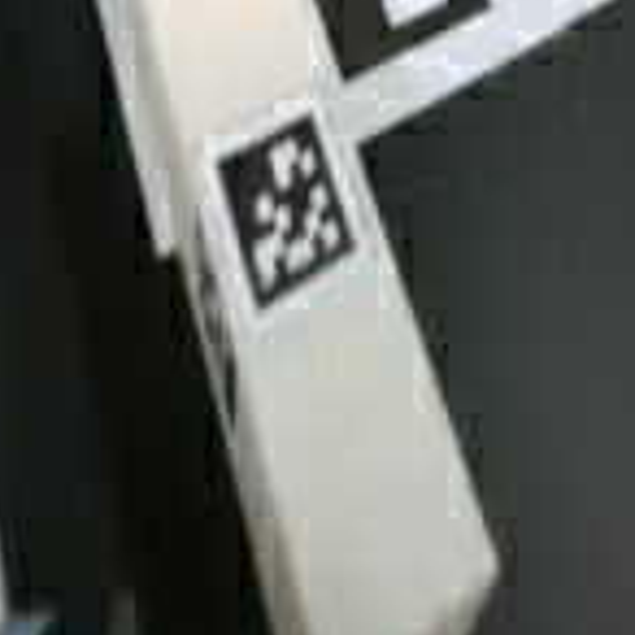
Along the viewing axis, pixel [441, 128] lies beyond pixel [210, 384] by 27 mm.
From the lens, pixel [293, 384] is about 116 mm away.
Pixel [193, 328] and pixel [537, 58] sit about 103 mm from each other.
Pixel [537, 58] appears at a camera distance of 186 mm.
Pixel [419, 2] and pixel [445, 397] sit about 70 mm from each other.
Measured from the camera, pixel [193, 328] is 152 mm away.
